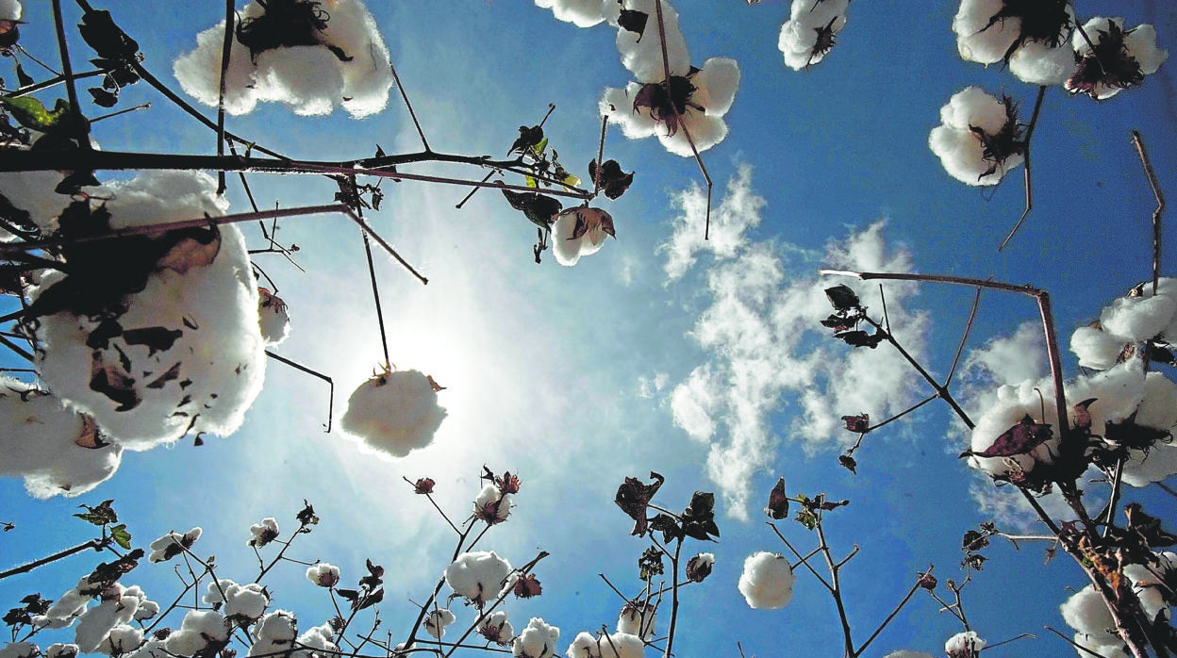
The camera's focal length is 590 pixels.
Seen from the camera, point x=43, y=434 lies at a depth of 0.298 m.
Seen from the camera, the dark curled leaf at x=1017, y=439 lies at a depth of 0.315 m.
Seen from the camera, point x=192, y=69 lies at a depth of 0.340 m.
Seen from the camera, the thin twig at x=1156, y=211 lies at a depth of 0.331 m.
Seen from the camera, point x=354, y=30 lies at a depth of 0.332 m.
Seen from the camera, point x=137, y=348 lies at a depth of 0.214 m.
